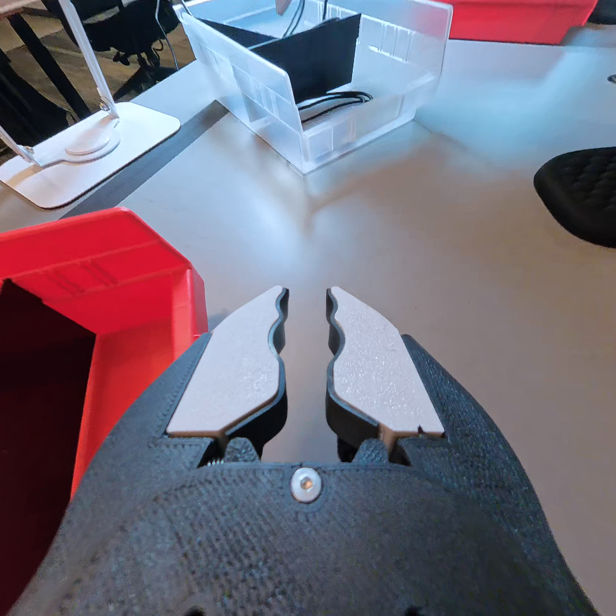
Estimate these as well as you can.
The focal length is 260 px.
[request] Find the real distance, not the image one, between the spot at pixel <448, 51> and the spot at pixel <103, 21>. Don't use digits.
[reply] Two thousand one hundred forty-nine millimetres
[request] Find the real distance, not the image one, between the spot at pixel <409, 15> and the spot at pixel <55, 297>. Don't use digits.
[reply] Four hundred sixty-six millimetres
[request] Find the real distance, not the image one, between the spot at pixel <263, 236> and the spot at pixel <152, 65>. Don't use digits.
[reply] Two thousand four hundred five millimetres
[request] the spot at pixel <103, 21> further than 3100 millimetres from cam
(Y/N)
[reply] N
[request] What's the depth of the spot at pixel <448, 51> in this frame? Don't use digits.
[reply] Four hundred fifty-nine millimetres
[request] Depth to the spot at pixel <409, 15>, please. Don't use digits.
[reply] Three hundred four millimetres
[request] As seen in the photo, which lies farther from the camera: the spot at pixel <152, 65> or the spot at pixel <583, 100>?
[reply] The spot at pixel <152, 65>
[request] Is the spot at pixel <55, 297> further back in the scene than the spot at pixel <263, 236>? (Y/N)
[reply] N
